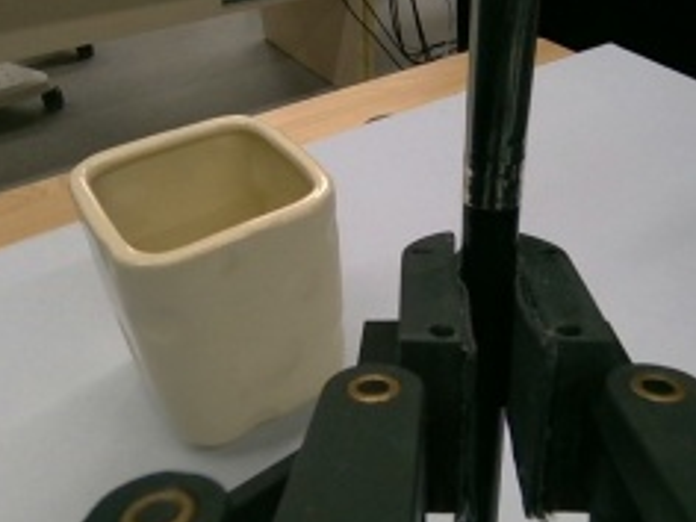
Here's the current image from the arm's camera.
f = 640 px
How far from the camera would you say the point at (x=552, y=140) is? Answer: Somewhere near 0.460 meters.
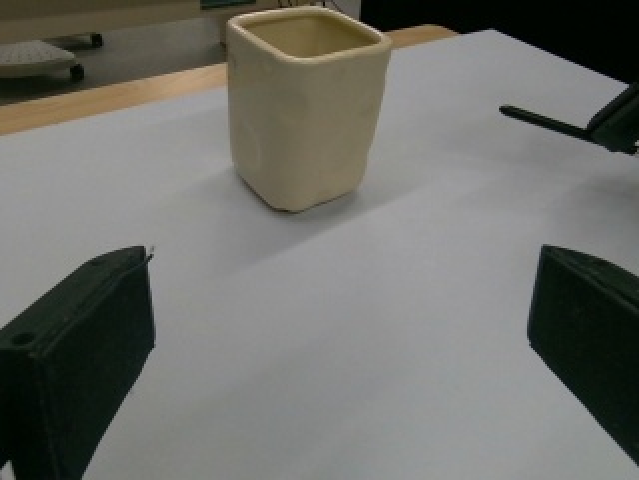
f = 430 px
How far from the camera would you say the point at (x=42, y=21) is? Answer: Somewhere near 1.127 meters.
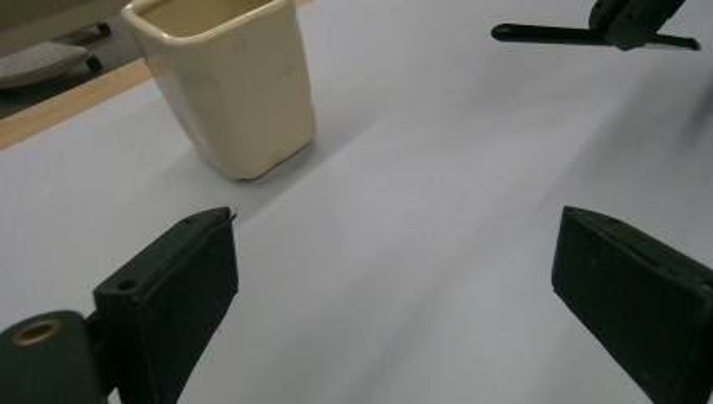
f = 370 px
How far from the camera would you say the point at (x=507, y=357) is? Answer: Somewhere near 0.176 meters.
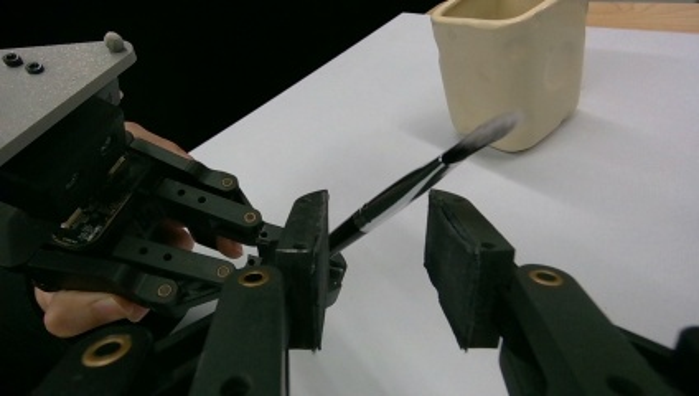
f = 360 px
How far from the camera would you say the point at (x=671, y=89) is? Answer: Somewhere near 0.272 meters.
